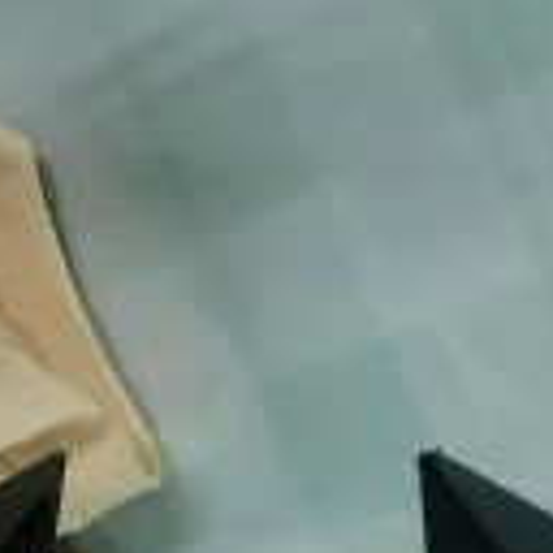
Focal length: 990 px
depth reading for the point at (200, 6):
0.25 meters
camera depth of the point at (360, 369):
0.25 meters
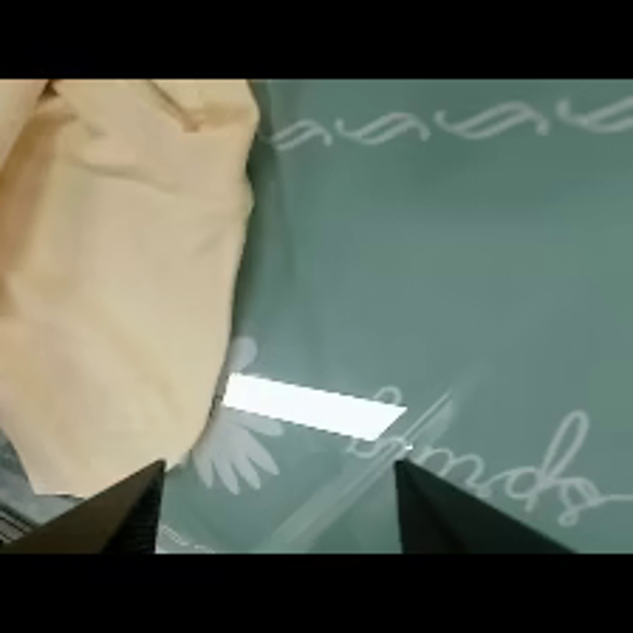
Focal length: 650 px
depth reading for the point at (125, 145):
0.27 meters
camera depth of the point at (255, 159):
0.24 meters
